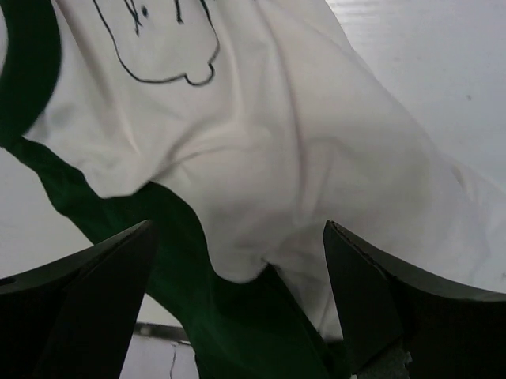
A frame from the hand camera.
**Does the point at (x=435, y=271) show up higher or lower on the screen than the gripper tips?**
lower

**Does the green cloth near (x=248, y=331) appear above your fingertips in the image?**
no

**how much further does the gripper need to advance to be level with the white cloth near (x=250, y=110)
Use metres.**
0.081

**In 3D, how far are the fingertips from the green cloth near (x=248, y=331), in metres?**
0.095

